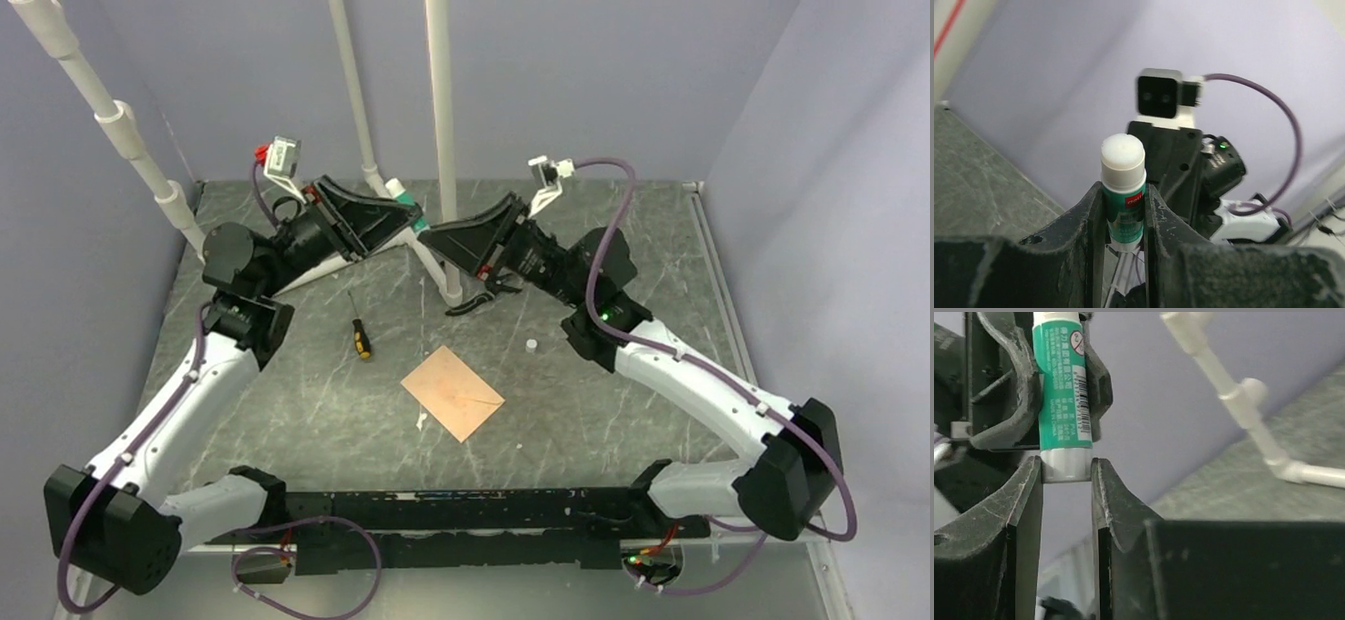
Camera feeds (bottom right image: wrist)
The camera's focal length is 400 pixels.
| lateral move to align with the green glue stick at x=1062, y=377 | Left 0.3 centimeters |
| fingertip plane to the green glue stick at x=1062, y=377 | 2.0 centimeters |
